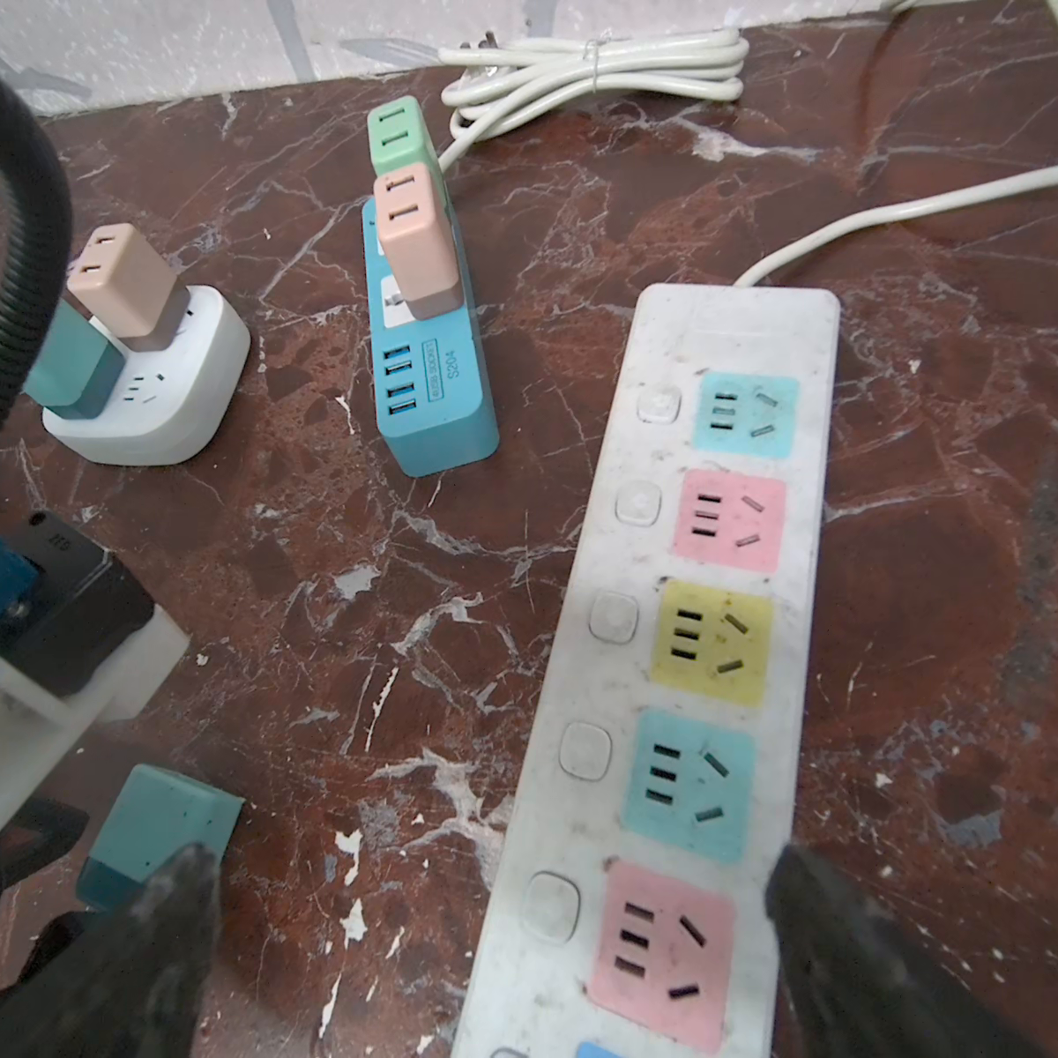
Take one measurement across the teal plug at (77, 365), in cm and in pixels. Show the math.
Actual span ≈ 4.6 cm
Edges: (55, 413), (95, 328)
Apparent span = √((95 - 55)² + (413 - 328)²) = 94 px
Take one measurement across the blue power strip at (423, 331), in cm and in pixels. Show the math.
Actual span ≈ 5.1 cm
Edges: (371, 341), (475, 322)
Apparent span = √((475 - 371)² + (341 - 322)²) = 106 px
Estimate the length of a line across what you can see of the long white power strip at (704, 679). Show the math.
Actual span ≈ 7.9 cm
Edges: (548, 665), (804, 689)
Apparent span = √((804 - 548)² + (689 - 665)²) = 257 px
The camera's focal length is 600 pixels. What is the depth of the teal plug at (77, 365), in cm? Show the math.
Distance = focal length · actual span / apparent span = 600 · 4.6 / 94 = 29.4 cm
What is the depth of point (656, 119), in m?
0.352
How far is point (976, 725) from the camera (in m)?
0.192
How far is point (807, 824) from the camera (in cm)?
19.2
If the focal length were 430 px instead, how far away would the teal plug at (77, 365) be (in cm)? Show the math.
Distance = focal length · actual span / apparent span = 430 · 4.6 / 94 = 21.0 cm
